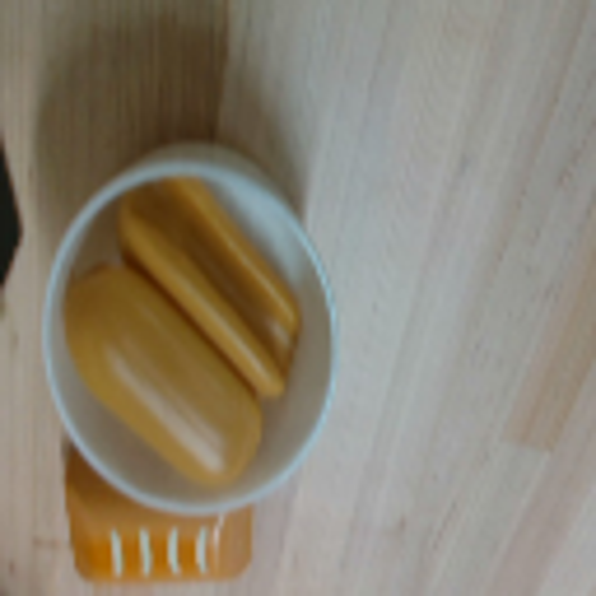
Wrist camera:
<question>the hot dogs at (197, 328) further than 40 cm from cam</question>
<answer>No.</answer>
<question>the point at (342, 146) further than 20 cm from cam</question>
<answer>Yes.</answer>
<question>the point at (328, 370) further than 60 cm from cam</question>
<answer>No.</answer>
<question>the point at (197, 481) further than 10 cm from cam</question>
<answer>Yes.</answer>
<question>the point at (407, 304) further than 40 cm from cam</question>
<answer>No.</answer>
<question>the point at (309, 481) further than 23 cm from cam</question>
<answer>Yes.</answer>
